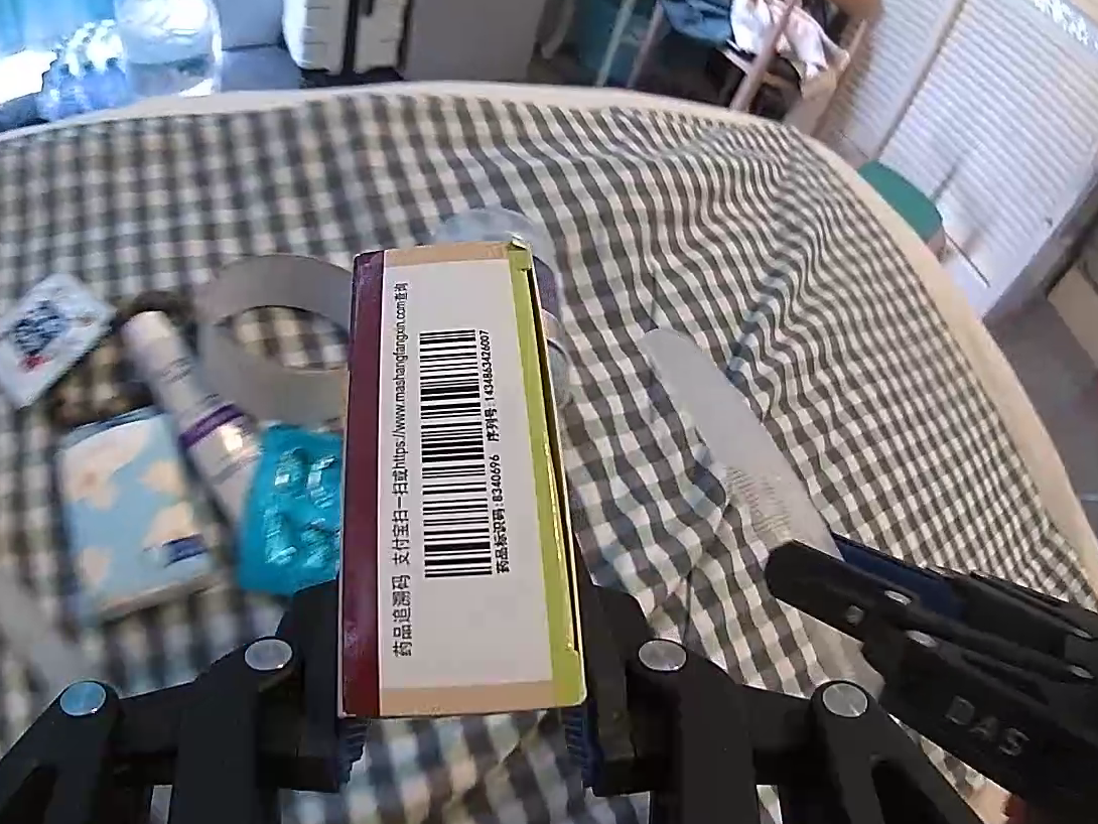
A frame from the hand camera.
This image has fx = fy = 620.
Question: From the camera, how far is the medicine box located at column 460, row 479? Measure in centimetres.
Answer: Roughly 8.5 centimetres.

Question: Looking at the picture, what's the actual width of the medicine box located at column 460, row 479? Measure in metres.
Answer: Just about 0.030 metres.

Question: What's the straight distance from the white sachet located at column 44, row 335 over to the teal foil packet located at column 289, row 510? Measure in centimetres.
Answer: I'd say 14.8 centimetres.

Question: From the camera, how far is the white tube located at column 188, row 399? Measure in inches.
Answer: The white tube located at column 188, row 399 sits about 9.4 inches away.

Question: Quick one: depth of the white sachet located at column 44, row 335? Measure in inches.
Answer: 9.6 inches, roughly.

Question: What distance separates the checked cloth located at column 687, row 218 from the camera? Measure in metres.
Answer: That's 0.387 metres.

